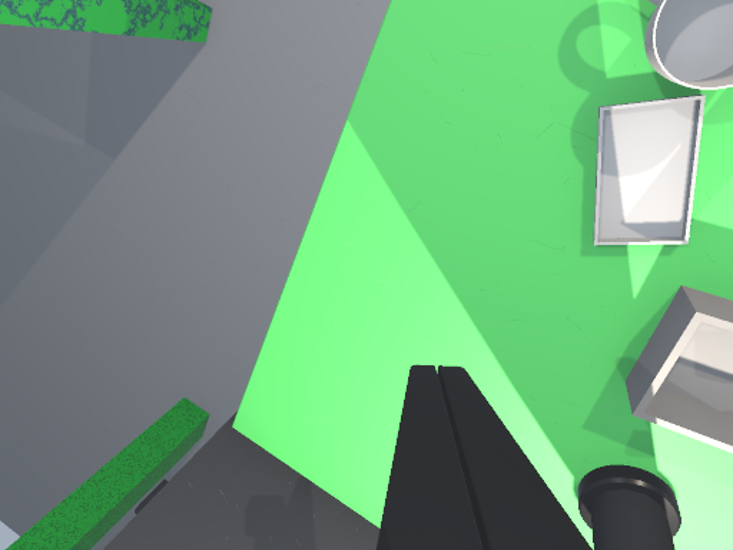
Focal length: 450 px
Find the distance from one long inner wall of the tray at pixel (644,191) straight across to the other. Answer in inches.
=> 2 inches
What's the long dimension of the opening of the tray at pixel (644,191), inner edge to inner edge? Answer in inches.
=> 4 inches
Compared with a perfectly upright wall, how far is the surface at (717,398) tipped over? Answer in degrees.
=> 90°
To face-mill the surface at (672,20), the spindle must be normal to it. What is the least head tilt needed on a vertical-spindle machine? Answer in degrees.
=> 0°
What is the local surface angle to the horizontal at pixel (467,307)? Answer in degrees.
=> 0°
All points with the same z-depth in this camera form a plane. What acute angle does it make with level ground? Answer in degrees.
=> 32°
